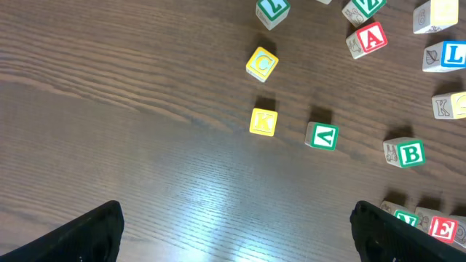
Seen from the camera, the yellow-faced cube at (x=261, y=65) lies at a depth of 11.2 in.
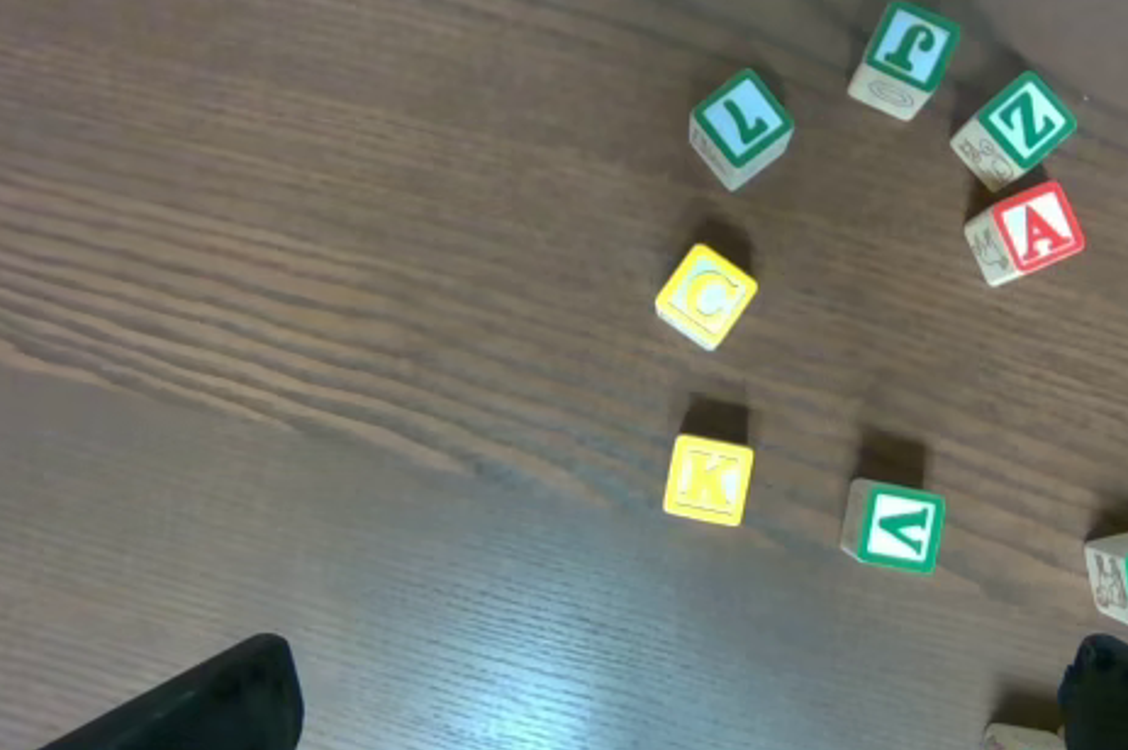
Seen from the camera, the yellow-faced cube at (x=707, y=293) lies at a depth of 12.0 in.
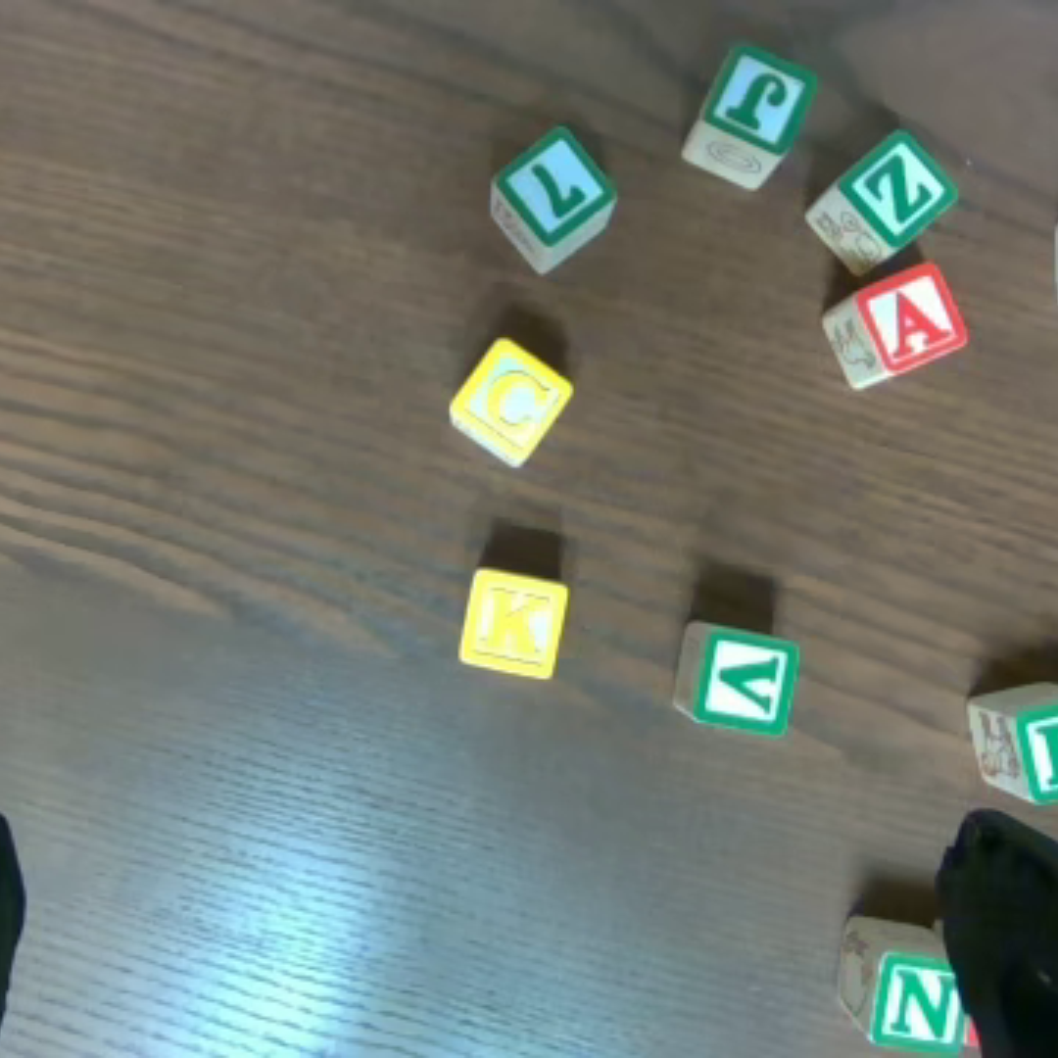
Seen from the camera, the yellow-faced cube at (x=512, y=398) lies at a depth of 12.0 in.
